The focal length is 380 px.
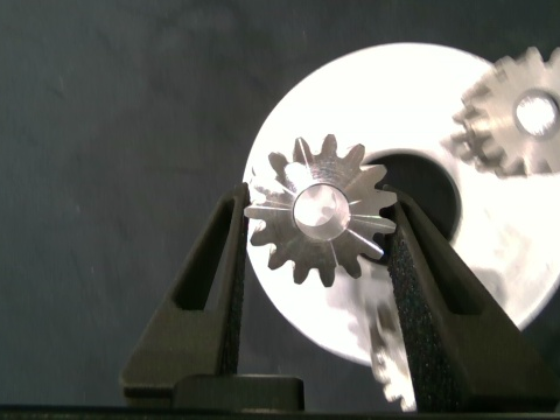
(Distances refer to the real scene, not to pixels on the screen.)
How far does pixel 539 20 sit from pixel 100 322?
25.3 cm

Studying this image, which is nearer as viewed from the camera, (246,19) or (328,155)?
(328,155)

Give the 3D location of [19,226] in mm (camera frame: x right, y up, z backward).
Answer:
(-144, -9, -208)

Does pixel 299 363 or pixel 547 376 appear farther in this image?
pixel 299 363

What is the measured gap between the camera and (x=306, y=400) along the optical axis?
0.610ft

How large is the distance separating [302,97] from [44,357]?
199 millimetres

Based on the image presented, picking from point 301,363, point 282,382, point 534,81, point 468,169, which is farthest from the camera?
point 301,363

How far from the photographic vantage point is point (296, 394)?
0.061 meters

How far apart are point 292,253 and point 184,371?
0.046m

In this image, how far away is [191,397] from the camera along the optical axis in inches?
2.39

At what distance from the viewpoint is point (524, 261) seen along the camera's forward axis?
157mm

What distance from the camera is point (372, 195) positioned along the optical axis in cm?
10.3

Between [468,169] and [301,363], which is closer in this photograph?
[468,169]

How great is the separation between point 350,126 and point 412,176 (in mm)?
34

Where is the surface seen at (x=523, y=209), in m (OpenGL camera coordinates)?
(0.101, 0.000, -0.156)

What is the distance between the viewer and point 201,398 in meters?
0.060

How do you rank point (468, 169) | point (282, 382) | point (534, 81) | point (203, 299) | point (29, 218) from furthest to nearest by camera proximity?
point (29, 218)
point (468, 169)
point (534, 81)
point (203, 299)
point (282, 382)

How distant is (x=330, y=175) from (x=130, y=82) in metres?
0.137

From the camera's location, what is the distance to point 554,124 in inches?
5.20

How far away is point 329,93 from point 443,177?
2.41 inches

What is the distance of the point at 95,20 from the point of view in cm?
19.2

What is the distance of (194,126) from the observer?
7.30 inches

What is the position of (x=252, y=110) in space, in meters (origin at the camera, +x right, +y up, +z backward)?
(-0.013, 0.047, -0.179)
